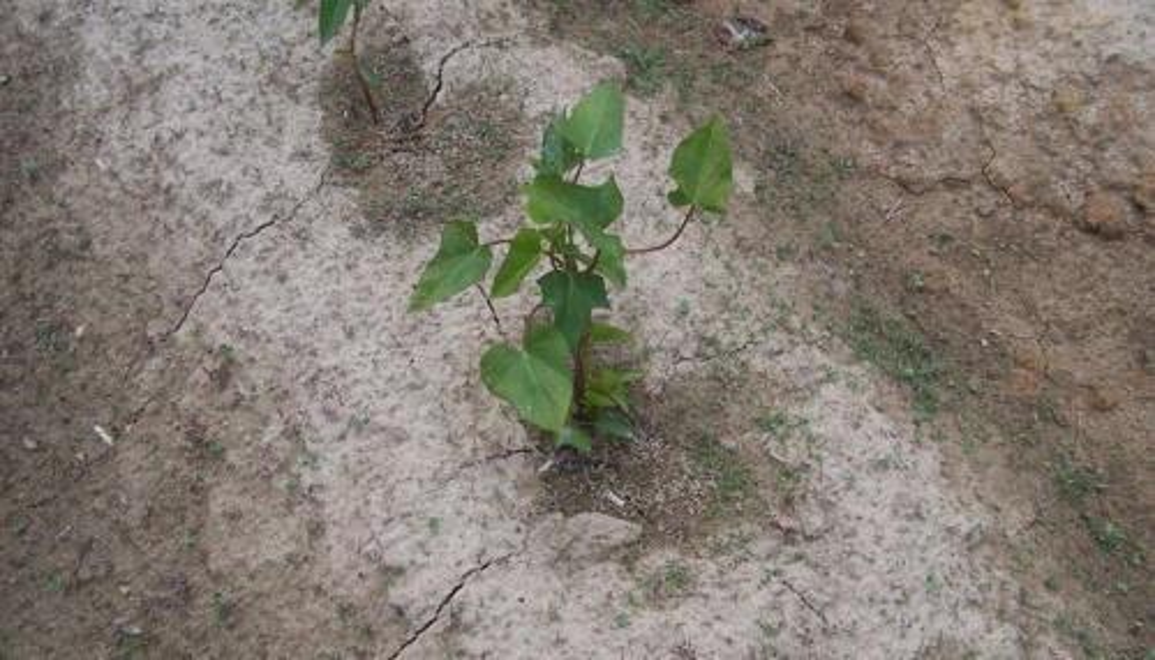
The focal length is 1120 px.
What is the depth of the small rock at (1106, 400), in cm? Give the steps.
Edges: (1088, 400), (1120, 400)
Real size ≈ 6.9 cm
Size in pixels = 1120 − 1088 = 32 px
Distance = focal length × real size / size in pixels = 1120 × 6.9 / 32 = 241.5 cm
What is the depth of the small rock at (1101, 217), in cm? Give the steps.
Edges: (1079, 214), (1128, 214)
Real size ≈ 11.5 cm
Size in pixels = 1128 − 1079 = 49 px
Distance = focal length × real size / size in pixels = 1120 × 11.5 / 49 = 262.9 cm
